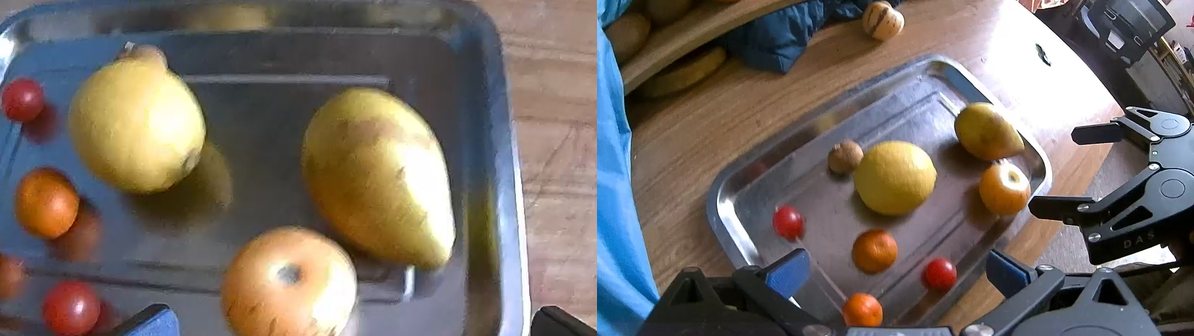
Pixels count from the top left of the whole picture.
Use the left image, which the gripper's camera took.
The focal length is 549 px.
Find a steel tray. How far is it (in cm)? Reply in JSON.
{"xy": [502, 86], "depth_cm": 24.6}
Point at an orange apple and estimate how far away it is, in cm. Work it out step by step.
Position in the image: (288, 294)
Edges: (228, 265), (347, 323)
Apparent size = √((347 − 228)² + (323 − 265)²) = 132 px
Actual size ≈ 4.6 cm
Depth = focal length × actual size / apparent size = 549 × 4.6 / 132 = 19.1 cm
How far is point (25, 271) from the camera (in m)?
0.224
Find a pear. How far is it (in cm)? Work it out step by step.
Position in the image: (378, 178)
Edges: (364, 88), (385, 261)
Apparent size = √((385 − 364)² + (261 − 88)²) = 174 px
Actual size ≈ 6.5 cm
Depth = focal length × actual size / apparent size = 549 × 6.5 / 174 = 20.5 cm
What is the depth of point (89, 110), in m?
0.207
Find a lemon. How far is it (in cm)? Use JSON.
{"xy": [137, 126], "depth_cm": 20.5}
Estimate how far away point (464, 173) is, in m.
0.240
